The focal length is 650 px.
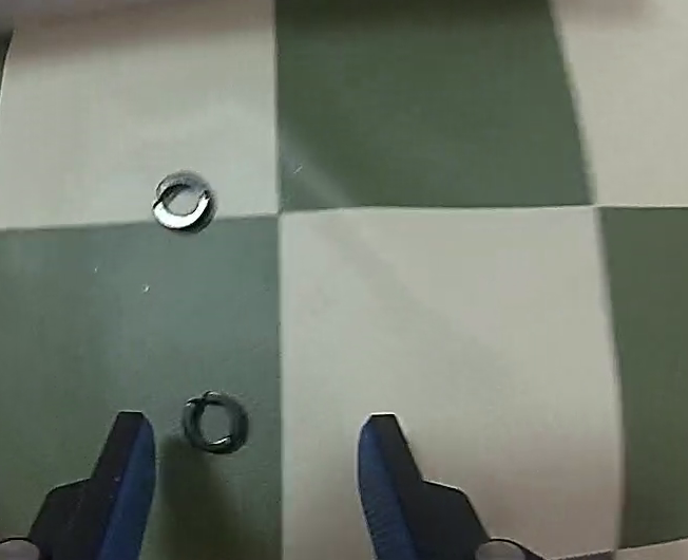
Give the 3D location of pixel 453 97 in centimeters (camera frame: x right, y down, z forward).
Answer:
(2.8, -4.5, 15.6)

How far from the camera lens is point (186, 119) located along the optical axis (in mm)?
155

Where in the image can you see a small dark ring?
(213, 422)

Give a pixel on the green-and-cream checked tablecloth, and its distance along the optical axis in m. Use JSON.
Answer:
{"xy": [427, 310], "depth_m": 0.145}

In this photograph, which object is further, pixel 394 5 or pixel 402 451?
pixel 394 5

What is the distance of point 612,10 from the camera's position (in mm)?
163

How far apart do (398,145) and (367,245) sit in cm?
2.6

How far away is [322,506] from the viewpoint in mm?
136

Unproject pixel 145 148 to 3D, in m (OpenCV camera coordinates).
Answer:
(-0.049, -0.033, 0.153)

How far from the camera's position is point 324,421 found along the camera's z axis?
0.459ft

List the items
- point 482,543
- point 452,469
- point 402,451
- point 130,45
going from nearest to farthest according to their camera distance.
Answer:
point 482,543 < point 402,451 < point 452,469 < point 130,45

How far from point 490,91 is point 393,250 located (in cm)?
4.9

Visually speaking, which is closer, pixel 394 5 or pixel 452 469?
pixel 452 469

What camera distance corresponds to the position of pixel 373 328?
14.4 cm

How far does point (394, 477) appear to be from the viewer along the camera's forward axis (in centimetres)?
10.0

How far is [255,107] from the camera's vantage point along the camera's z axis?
0.510 ft

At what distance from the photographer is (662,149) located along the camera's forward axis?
0.154 metres

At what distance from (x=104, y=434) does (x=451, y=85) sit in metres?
0.118

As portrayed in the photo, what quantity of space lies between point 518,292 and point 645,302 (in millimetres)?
33

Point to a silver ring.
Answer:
(182, 201)
